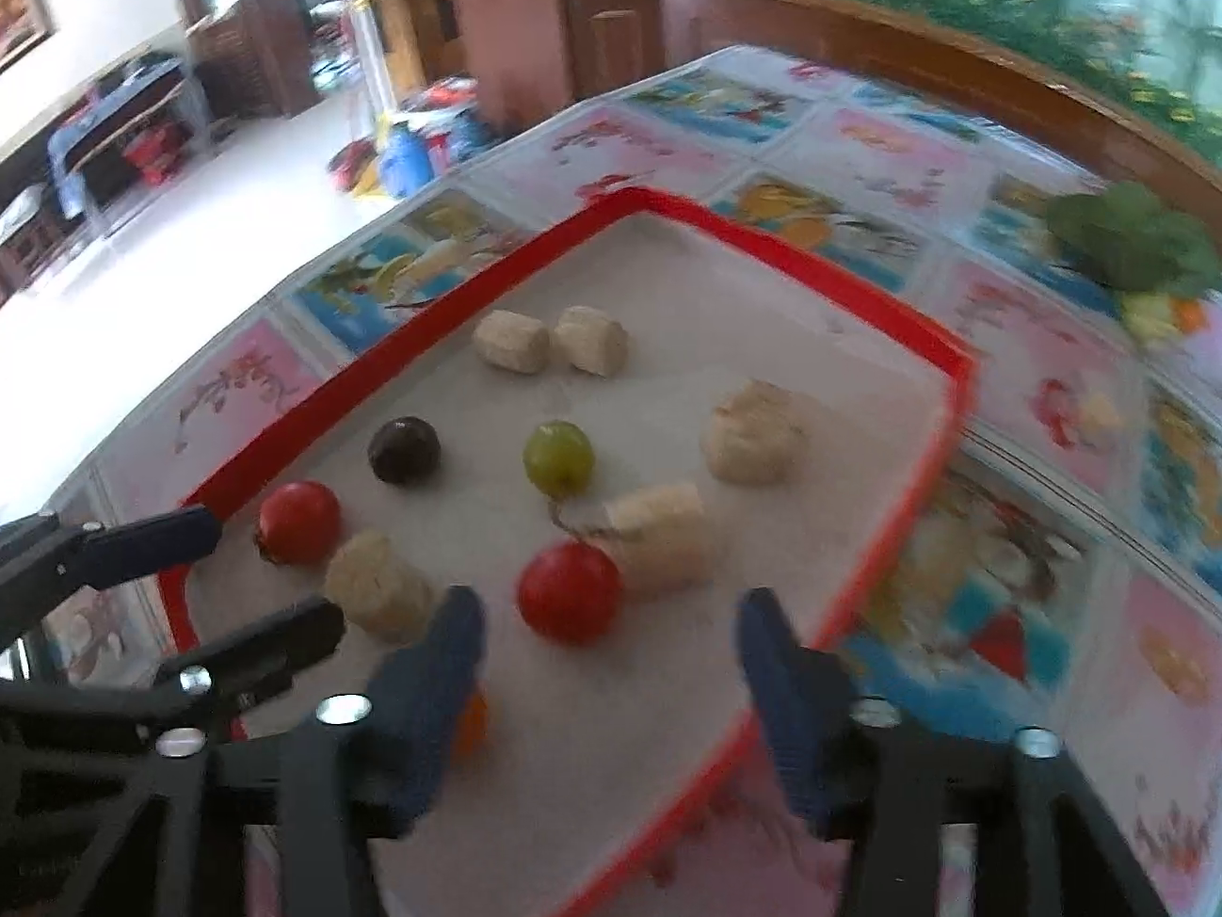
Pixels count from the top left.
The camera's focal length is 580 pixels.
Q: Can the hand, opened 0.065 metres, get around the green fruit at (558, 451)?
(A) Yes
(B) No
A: A
